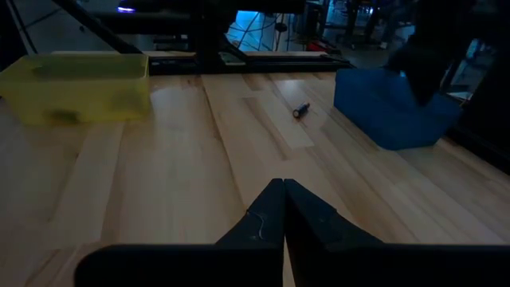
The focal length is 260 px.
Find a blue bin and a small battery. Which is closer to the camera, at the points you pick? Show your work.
Blue bin: at (402, 124), depth ≈ 36.3 cm
Small battery: at (298, 112), depth ≈ 45.3 cm
Compare the depths: 36.3 < 45.3
Closer to the camera: blue bin
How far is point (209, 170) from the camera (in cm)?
32.2
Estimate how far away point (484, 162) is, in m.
0.39
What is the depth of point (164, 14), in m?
0.79
